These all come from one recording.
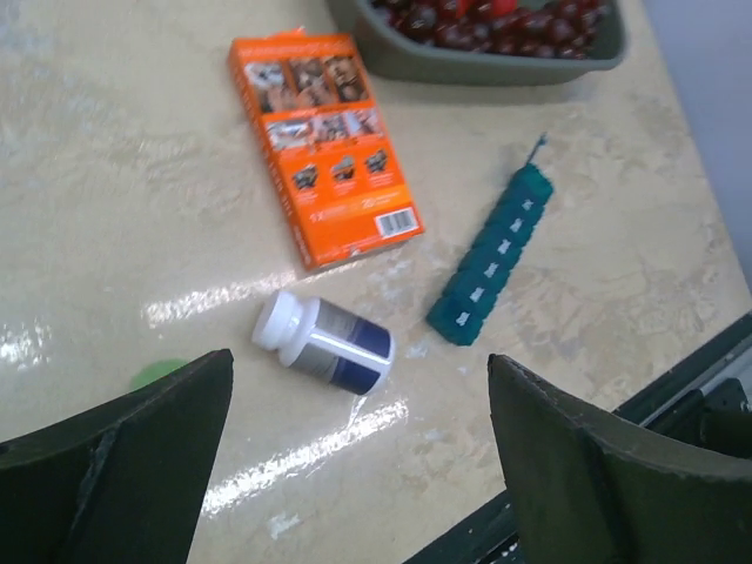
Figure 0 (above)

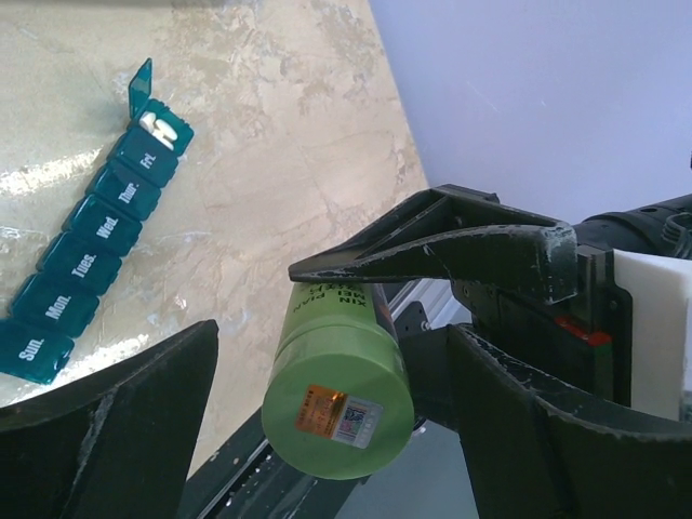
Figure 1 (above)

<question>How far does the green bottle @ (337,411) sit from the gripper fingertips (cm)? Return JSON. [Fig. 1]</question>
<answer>{"result_cm": 2.7}</answer>
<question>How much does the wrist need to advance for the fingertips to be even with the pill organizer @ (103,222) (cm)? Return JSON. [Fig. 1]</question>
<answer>{"result_cm": 12.0}</answer>
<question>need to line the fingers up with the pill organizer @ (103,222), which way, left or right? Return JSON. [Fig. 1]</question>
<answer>{"result": "left"}</answer>
